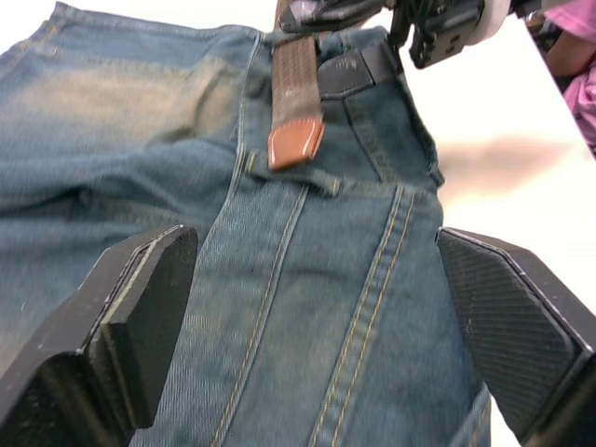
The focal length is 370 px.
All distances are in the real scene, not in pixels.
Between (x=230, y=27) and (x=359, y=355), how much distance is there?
0.323m

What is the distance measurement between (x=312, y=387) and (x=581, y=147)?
0.333 metres

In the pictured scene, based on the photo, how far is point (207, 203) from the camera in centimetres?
24.6

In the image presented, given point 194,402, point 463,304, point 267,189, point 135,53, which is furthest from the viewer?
point 135,53

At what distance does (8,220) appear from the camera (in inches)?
9.53

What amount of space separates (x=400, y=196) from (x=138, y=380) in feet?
0.746

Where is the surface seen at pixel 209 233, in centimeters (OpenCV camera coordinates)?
(-5.7, 0.7, 23.5)

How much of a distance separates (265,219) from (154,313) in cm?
17.6

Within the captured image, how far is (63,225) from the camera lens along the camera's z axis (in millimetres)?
237

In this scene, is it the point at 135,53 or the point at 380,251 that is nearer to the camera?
the point at 380,251

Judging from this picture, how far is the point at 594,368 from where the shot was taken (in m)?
0.056

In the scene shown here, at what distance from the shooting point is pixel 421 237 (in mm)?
245

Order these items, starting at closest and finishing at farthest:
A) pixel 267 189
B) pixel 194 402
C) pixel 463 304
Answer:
pixel 463 304 → pixel 194 402 → pixel 267 189

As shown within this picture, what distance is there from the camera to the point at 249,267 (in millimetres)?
223

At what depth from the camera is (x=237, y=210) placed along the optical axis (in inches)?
9.68

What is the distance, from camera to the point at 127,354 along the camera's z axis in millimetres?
62

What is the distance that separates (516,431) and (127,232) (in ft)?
0.750

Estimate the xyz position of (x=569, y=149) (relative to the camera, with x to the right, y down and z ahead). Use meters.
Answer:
(0.249, -0.068, 0.332)

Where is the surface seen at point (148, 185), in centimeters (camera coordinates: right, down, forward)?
(-9.9, -2.5, 24.3)

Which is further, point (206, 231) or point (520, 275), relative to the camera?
point (206, 231)

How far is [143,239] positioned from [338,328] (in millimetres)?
152

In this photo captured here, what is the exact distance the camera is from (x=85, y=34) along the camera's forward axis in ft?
1.196

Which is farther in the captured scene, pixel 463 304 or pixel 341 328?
pixel 341 328
